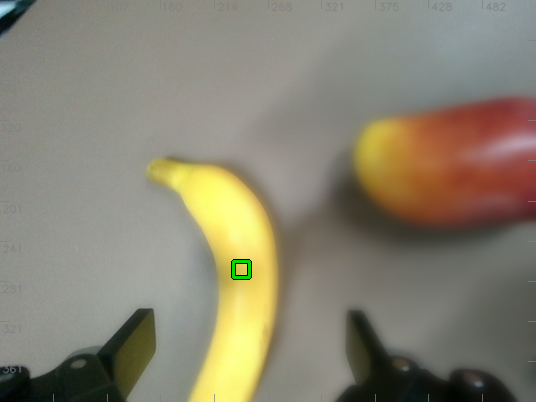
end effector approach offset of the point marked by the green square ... 0.022 metres
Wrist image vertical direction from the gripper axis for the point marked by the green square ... Up
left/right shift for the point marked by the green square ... Left by 0.006 metres
